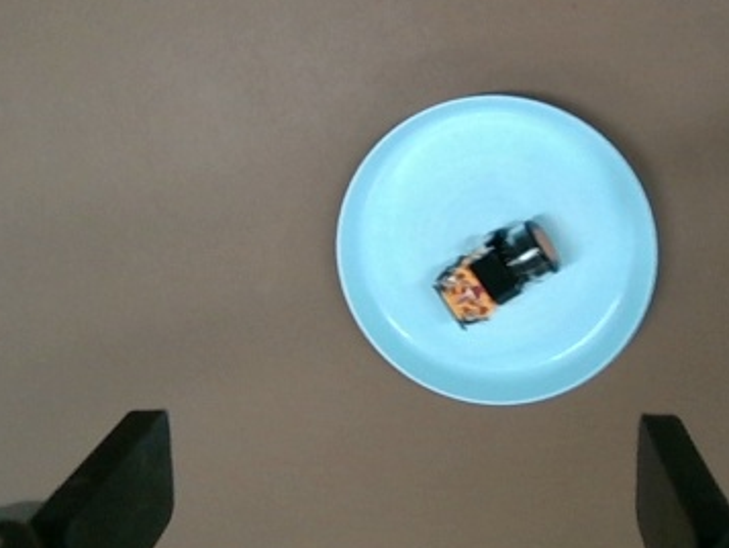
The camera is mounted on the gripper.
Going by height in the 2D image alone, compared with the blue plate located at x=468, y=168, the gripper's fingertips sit lower.
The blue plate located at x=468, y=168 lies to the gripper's right.
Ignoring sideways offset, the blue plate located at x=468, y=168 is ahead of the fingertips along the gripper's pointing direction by 30.4 centimeters.
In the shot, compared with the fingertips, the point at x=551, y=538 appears lower.
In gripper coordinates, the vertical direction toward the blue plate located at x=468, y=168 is up.
